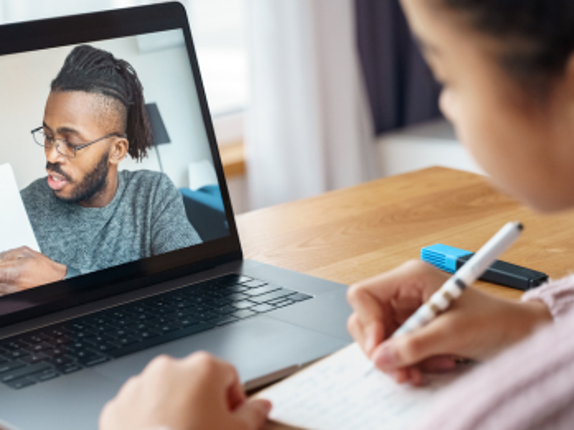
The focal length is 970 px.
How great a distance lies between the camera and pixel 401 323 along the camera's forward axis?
2.72 feet

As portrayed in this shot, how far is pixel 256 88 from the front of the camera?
2370 mm

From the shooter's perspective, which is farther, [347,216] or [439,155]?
[439,155]

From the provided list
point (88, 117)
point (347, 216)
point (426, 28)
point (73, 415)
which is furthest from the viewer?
point (347, 216)

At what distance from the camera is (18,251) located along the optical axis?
36.4 inches

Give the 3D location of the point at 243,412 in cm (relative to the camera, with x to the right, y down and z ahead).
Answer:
(-3, 14, 68)

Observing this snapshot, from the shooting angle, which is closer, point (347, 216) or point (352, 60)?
point (347, 216)

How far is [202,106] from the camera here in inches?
42.8

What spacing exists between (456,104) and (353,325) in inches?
10.8

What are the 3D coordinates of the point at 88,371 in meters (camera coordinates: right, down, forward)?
(-0.17, 0.13, 0.80)

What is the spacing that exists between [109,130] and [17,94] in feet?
0.33

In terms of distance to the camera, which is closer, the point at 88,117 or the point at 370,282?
the point at 370,282

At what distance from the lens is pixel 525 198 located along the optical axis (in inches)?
23.2

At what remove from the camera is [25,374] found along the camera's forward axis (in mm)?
798

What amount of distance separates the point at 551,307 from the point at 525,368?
344mm

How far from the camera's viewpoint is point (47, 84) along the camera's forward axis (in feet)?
3.18

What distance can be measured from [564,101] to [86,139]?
59 cm

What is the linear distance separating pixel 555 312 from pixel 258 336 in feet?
0.84

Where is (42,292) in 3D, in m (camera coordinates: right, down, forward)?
(-0.24, 0.08, 0.94)

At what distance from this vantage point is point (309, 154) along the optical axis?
2.43 meters

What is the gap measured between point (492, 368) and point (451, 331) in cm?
22

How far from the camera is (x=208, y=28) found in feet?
8.29

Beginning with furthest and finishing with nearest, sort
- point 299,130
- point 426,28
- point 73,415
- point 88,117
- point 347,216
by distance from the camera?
point 299,130 → point 347,216 → point 88,117 → point 73,415 → point 426,28
